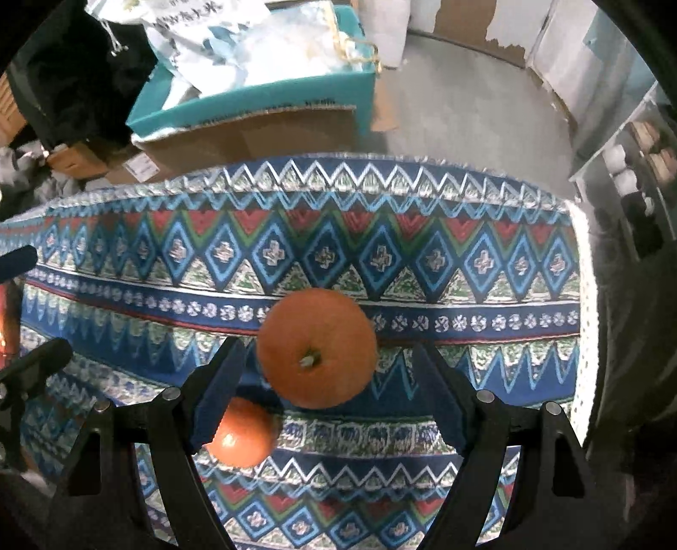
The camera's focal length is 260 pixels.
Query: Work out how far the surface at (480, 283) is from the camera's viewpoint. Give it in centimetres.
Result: Estimated at 16.4 cm.
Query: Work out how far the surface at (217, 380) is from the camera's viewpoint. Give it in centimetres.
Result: Estimated at 8.3 cm.
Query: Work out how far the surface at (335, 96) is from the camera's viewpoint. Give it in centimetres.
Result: Estimated at 27.2 cm.
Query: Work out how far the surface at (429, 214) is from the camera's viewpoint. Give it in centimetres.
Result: Estimated at 16.8 cm.
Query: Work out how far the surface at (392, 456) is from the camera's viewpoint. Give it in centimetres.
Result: Estimated at 14.3 cm.
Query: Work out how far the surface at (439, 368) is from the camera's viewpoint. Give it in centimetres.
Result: Estimated at 9.0 cm.
